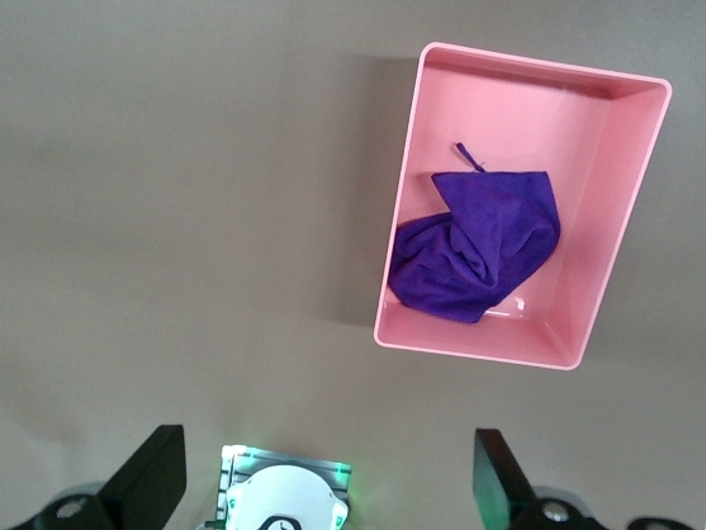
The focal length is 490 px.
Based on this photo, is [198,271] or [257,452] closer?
[198,271]

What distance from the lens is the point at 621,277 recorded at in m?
0.621

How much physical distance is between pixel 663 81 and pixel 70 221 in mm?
681

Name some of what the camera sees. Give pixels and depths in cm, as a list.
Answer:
- cloth (472,251): 55.4 cm

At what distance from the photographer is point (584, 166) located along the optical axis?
1.877 ft

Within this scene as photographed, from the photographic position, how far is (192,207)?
61.1 cm

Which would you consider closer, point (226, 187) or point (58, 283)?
point (226, 187)

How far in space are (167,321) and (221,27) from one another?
0.379 m

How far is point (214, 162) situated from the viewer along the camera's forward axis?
0.590 metres

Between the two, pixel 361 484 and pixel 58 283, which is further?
pixel 361 484

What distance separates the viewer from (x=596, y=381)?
678mm

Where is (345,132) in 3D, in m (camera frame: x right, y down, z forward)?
(-0.009, -0.155, 0.571)

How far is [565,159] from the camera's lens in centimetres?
57.0

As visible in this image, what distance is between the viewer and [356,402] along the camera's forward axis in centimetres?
70.7

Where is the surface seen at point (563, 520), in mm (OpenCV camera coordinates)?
(43, 53, 100)

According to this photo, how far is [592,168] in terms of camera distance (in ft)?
1.872

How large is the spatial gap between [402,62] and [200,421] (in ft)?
1.863

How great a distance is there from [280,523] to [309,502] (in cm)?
6.1
